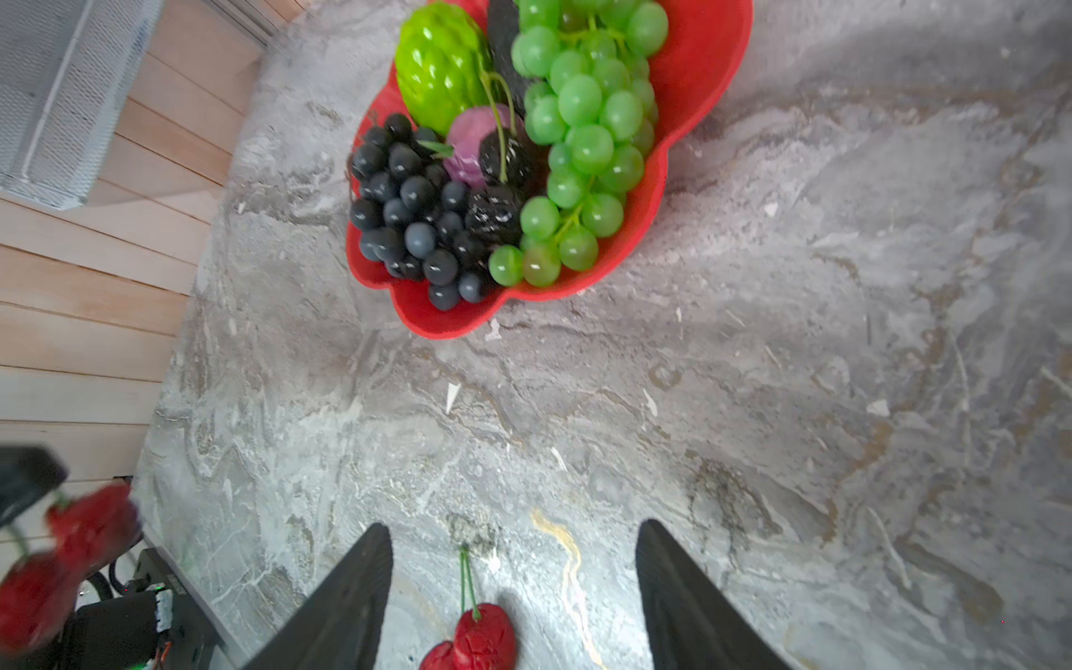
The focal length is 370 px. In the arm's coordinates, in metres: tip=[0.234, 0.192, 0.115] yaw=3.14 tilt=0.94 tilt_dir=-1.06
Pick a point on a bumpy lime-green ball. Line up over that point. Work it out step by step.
Bumpy lime-green ball: at (441, 57)
Going straight down, the gripper lands at: (626, 502)
Offset right in the image ≈ -0.062 m
Offset up in the image ≈ 0.228 m
Image right, in the arm's axes = (cos(yaw), sin(yaw)) = (cos(3.14), sin(3.14)) = (-1.000, 0.002)
Image up, in the arm's axes = (-sin(yaw), cos(yaw)) = (-0.002, -1.000)
Move = offset right × image right + offset up × image up = -0.062 × (-1.000, 0.002) + 0.228 × (-0.002, -1.000) = (0.062, -0.228) m
New position = tip + move = (0.234, 0.192) + (0.062, -0.228) = (0.296, -0.036) m
Distance to move = √(0.062² + (-0.228)²) = 0.236 m
Lined up to begin with (within 0.02 m)? 0.236 ≥ 0.02, so no
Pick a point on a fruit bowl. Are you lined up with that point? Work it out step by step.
Fruit bowl: at (698, 61)
Going straight down, the gripper lands at: (626, 502)
Offset right in the image ≈ 0.062 m
Offset up in the image ≈ 0.174 m
Image right, in the arm's axes = (cos(yaw), sin(yaw)) = (cos(3.14), sin(3.14)) = (-1.000, 0.002)
Image up, in the arm's axes = (-sin(yaw), cos(yaw)) = (-0.002, -1.000)
Move = offset right × image right + offset up × image up = 0.062 × (-1.000, 0.002) + 0.174 × (-0.002, -1.000) = (-0.062, -0.174) m
New position = tip + move = (0.234, 0.192) + (-0.062, -0.174) = (0.172, 0.018) m
Distance to move = √((-0.062)² + (-0.174)²) = 0.185 m
Lined up (within 0.02 m)? 0.185 ≥ 0.02, so no
